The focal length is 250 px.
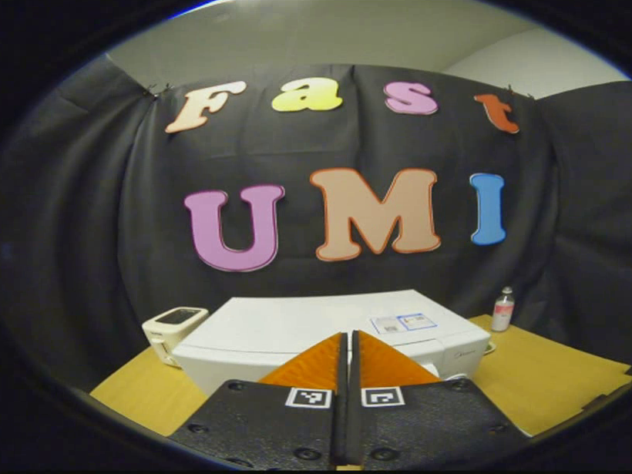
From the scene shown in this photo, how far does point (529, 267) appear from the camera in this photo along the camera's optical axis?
1.811ft

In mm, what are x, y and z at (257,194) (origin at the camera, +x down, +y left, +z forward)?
(-129, 161, 644)

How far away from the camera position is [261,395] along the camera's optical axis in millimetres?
66

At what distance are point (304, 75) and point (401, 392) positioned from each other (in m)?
0.853

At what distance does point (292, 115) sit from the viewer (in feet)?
2.045

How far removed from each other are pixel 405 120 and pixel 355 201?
319 mm

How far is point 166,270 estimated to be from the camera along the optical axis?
0.671m

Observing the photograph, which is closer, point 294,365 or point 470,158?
point 294,365

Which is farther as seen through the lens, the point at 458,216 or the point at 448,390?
the point at 458,216

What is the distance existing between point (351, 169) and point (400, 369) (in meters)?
0.601

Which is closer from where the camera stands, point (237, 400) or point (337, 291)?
point (237, 400)

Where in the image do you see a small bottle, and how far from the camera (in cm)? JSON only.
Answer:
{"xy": [504, 308], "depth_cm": 46.4}

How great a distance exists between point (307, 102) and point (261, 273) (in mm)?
571

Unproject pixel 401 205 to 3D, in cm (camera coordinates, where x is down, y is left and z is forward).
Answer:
(-9.7, -22.6, 61.9)

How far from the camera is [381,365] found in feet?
0.304

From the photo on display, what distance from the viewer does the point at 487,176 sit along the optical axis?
57.4cm

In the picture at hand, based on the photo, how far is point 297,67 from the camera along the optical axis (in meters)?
0.617

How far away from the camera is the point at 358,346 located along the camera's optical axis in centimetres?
11.4

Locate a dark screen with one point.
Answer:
[176,324]

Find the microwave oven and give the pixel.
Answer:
(331, 326)

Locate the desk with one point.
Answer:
[546,374]
